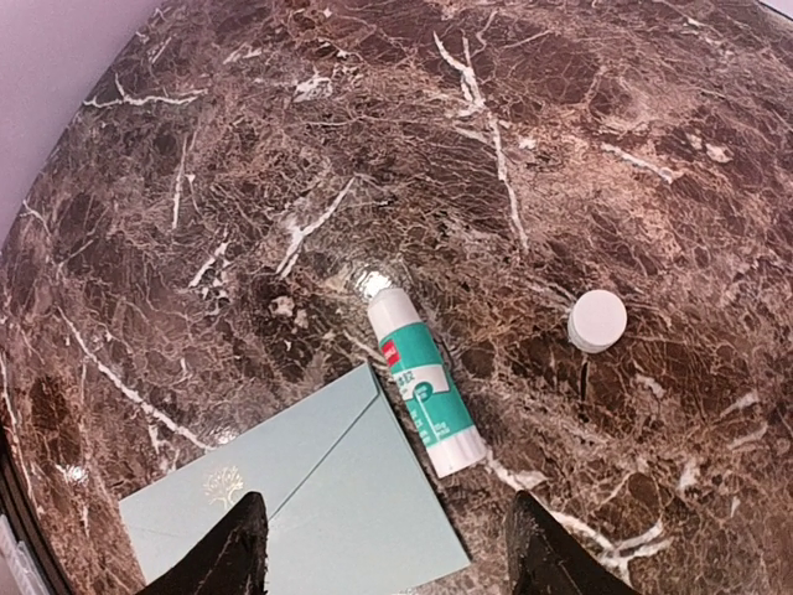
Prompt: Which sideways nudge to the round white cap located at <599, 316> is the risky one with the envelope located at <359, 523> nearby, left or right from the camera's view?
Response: left

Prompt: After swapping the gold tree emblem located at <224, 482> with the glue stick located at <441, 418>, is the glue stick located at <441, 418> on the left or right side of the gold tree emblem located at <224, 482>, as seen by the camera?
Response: left

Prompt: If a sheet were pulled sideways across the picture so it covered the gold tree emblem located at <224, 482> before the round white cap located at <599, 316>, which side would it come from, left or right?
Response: left

